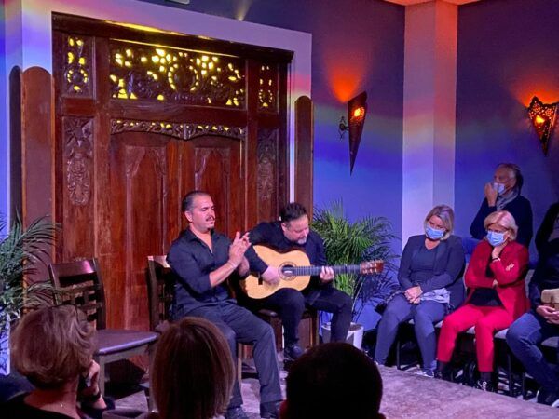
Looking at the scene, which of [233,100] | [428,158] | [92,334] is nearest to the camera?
[92,334]

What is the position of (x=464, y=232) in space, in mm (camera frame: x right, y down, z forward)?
(1644, 203, 7102)

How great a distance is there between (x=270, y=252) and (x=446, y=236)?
4.64ft

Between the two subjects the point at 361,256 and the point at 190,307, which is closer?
the point at 190,307

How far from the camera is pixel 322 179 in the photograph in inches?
257

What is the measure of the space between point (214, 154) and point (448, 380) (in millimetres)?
2334

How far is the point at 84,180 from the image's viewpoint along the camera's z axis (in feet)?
17.0

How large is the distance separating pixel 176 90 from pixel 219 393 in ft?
13.0

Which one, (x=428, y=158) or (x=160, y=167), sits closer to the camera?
(x=160, y=167)

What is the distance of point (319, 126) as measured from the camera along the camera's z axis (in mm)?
6461

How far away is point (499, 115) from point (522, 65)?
1.50 ft

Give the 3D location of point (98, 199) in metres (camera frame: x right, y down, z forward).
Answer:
(-1.19, -0.06, 5.25)

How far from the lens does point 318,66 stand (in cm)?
643

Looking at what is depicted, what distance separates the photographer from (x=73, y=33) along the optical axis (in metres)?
5.03

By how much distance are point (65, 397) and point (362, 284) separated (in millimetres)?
4603

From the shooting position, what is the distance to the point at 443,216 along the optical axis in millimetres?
5957

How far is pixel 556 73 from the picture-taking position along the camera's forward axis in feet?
21.2

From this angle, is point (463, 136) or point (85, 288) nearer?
point (85, 288)

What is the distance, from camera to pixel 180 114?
18.4ft

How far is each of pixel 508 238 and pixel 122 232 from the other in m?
2.69

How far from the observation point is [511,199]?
638cm

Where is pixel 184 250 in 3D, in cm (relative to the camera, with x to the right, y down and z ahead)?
(-57, 24, 479)

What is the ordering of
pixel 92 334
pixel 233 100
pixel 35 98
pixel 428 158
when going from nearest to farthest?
1. pixel 92 334
2. pixel 35 98
3. pixel 233 100
4. pixel 428 158
